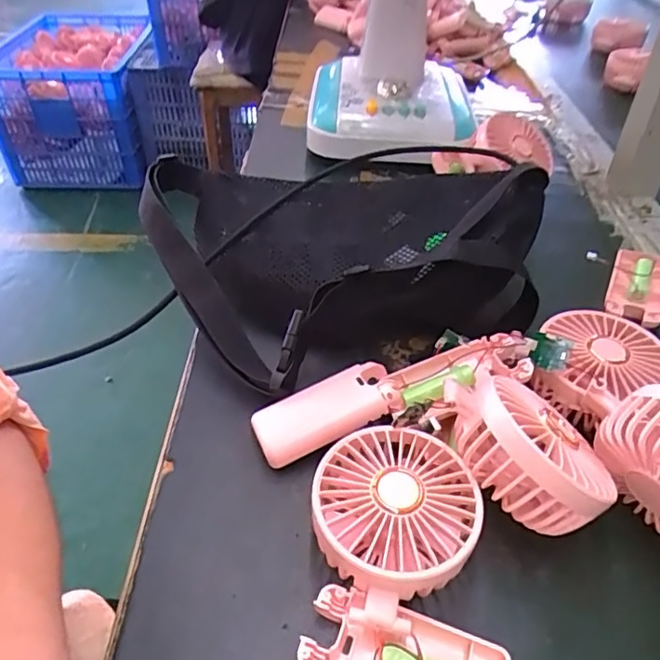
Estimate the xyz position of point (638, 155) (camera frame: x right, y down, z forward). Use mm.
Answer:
(288, -163, 522)

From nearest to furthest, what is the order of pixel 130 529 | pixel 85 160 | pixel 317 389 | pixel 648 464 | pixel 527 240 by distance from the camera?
pixel 648 464 → pixel 317 389 → pixel 527 240 → pixel 130 529 → pixel 85 160

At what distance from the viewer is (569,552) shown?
30.9cm

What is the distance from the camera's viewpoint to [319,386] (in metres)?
0.37

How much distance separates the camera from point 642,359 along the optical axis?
0.36m

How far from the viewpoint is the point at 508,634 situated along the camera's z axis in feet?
0.92

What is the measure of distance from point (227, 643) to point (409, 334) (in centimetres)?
24.3

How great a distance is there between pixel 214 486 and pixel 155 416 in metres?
1.03

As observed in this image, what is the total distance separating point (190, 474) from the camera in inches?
13.61

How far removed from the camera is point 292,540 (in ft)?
1.04

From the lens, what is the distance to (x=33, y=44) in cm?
204.8

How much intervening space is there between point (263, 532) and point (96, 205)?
70.79 inches

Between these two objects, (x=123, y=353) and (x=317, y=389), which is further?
(x=123, y=353)

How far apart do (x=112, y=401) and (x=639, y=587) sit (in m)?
1.25

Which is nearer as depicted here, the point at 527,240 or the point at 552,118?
the point at 527,240

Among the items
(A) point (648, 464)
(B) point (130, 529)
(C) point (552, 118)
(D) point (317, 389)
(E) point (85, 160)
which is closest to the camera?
(A) point (648, 464)

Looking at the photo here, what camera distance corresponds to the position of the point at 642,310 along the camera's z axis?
432 millimetres

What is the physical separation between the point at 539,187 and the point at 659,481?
7.86 inches

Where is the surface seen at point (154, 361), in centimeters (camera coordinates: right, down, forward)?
(-41.6, 7.4, 132.3)

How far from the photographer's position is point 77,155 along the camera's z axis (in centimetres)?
189.9

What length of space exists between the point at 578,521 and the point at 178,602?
0.21 metres

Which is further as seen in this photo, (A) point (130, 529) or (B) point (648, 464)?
(A) point (130, 529)

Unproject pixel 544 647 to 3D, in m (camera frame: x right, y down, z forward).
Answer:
(0.107, 0.158, 0.277)
